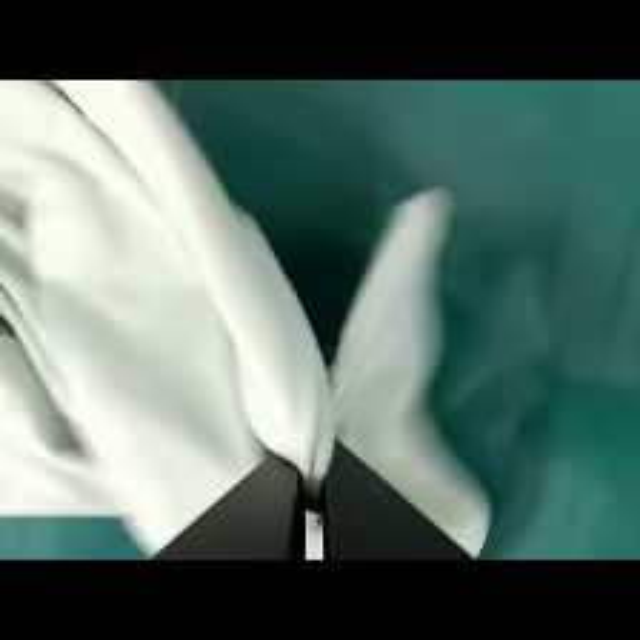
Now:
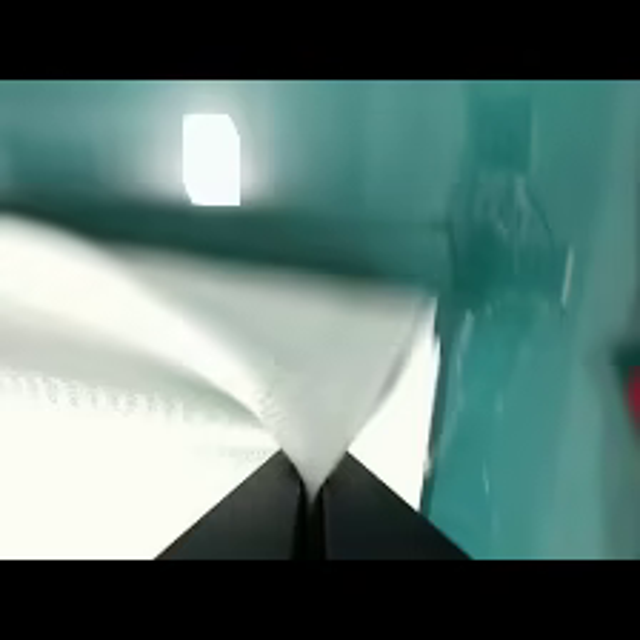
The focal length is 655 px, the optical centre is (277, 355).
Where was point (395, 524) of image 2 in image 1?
on the gripper
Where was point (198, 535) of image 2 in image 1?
on the gripper
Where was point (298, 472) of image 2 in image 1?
on the gripper
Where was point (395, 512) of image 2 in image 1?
on the gripper
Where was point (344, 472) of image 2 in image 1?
on the gripper
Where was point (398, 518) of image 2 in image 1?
on the gripper
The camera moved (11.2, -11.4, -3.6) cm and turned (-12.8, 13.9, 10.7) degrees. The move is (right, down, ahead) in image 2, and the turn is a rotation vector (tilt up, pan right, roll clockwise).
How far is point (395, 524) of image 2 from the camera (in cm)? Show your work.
In image 1: it moves with the camera, so can't triangulate
Depth ≈ 11.4 cm
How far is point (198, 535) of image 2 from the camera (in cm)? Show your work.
In image 1: it moves with the camera, so can't triangulate
Depth ≈ 11.1 cm
